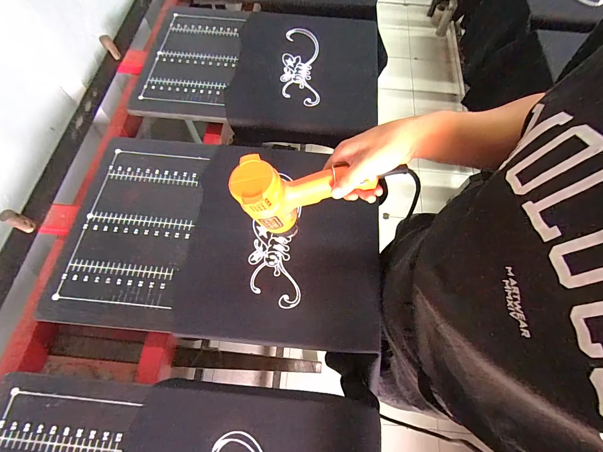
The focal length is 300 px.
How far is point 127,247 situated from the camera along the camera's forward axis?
574mm

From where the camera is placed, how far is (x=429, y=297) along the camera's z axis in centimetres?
34.9

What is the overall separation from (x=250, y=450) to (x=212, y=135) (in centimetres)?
66.4

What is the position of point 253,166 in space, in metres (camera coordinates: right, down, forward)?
(-0.060, -0.074, 0.377)

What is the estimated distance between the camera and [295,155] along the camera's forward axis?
0.670m

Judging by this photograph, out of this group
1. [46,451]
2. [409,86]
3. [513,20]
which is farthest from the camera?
[409,86]

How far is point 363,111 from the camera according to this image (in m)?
0.740

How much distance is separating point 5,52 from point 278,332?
31.43 inches

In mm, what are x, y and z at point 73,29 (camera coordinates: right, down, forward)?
(-531, -456, 699)

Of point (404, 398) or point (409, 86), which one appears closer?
point (404, 398)

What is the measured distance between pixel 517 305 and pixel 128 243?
2.003 feet

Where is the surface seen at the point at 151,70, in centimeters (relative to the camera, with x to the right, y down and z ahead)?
(-39.0, -40.5, 78.0)

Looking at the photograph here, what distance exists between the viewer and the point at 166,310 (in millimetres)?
529

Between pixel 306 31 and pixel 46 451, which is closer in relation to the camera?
pixel 46 451

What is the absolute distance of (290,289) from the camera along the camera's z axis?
0.545 meters

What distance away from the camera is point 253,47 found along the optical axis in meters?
0.816

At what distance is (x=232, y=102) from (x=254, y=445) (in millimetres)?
700

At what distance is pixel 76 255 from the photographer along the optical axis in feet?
1.843

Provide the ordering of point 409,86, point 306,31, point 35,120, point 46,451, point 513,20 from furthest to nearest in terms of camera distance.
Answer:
point 409,86 → point 513,20 → point 306,31 → point 35,120 → point 46,451

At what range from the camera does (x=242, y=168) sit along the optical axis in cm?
38.0

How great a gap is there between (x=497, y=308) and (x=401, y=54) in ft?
7.982

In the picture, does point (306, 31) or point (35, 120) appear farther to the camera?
point (306, 31)

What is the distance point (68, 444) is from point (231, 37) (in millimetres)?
947
